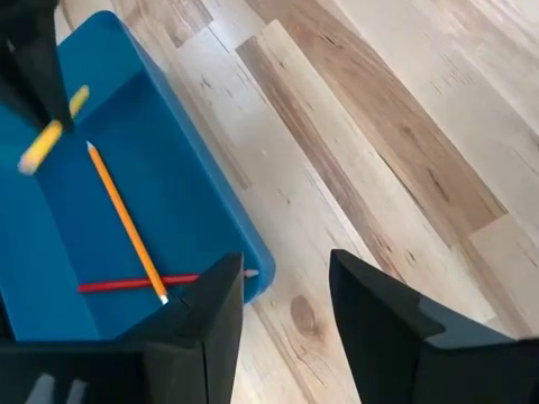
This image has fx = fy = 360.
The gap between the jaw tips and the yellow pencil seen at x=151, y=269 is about 0.219 m.
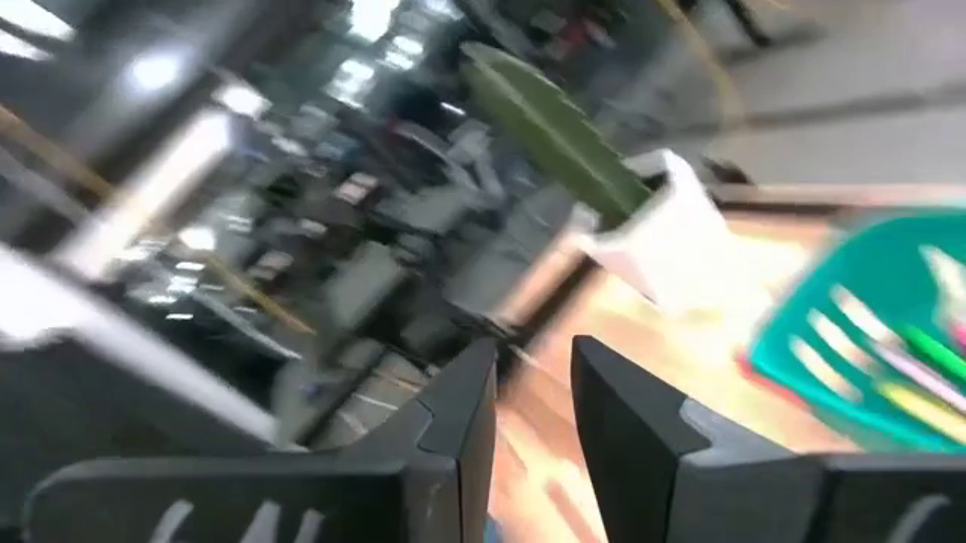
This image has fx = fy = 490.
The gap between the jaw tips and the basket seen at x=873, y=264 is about 0.380 m.
